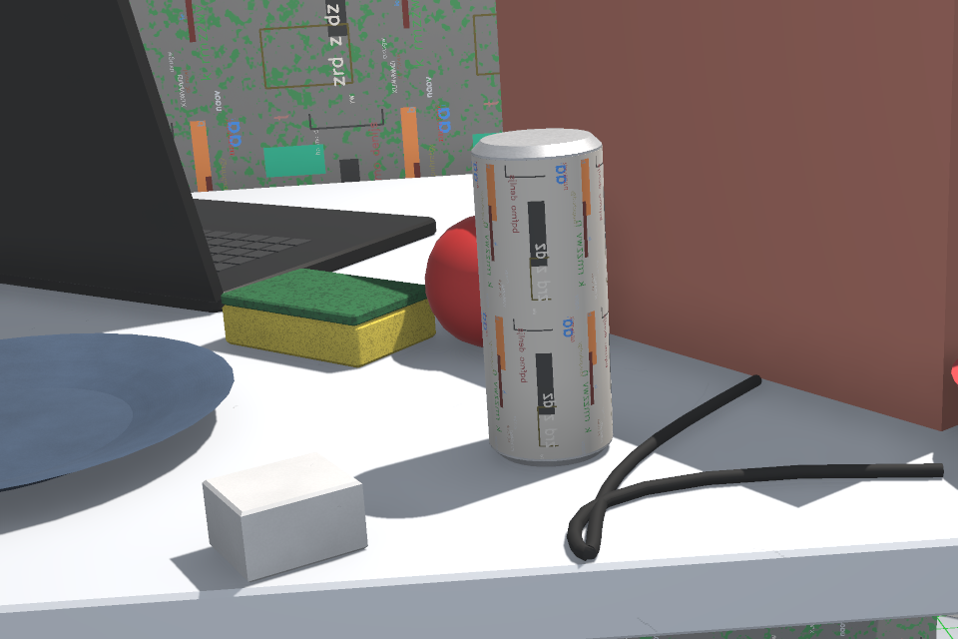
proximity winner the spot at (x=356, y=50) vs the spot at (x=597, y=78) ... The spot at (x=597, y=78)
the can located at (x=544, y=295) compared to the laptop located at (x=128, y=180), nearer ... The can
the sponge located at (x=328, y=317) ↔ the spot at (x=597, y=78) distance ... 186 mm
further back: the spot at (x=47, y=383) or the spot at (x=888, y=251) ... The spot at (x=47, y=383)
the can located at (x=544, y=295) distance from the laptop located at (x=128, y=180) ... 369 mm
the sponge located at (x=328, y=317) z distance from camera ... 732 mm
